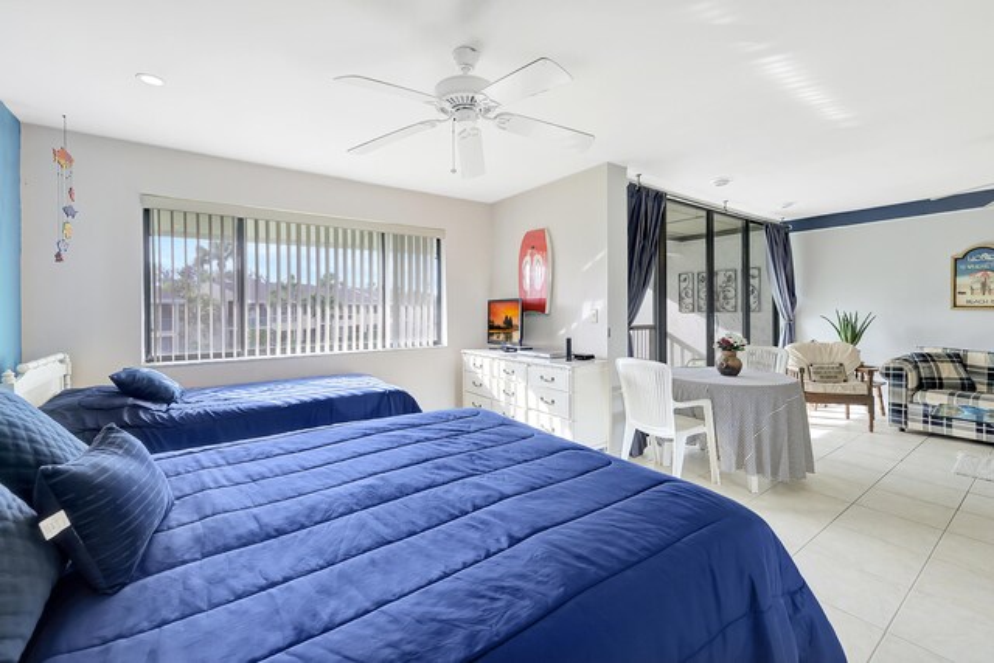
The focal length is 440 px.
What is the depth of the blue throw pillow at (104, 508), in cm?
94.6
